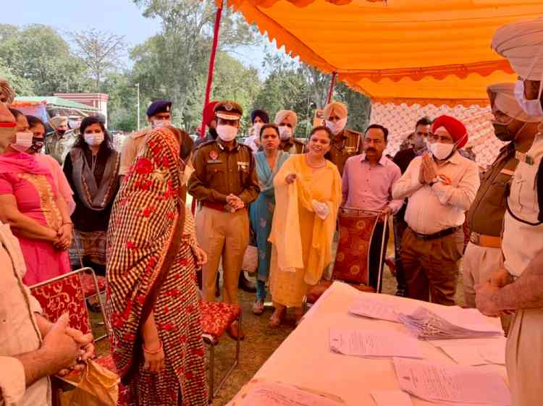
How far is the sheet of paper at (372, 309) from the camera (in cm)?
182.7
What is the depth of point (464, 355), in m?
1.468
